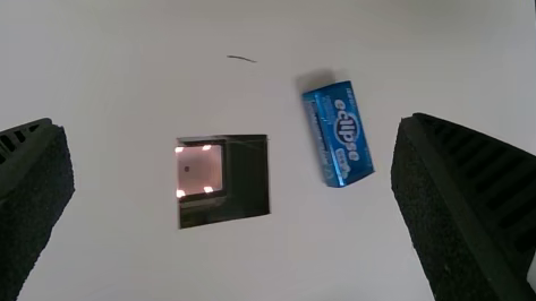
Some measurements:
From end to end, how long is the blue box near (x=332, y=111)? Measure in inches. 3.1
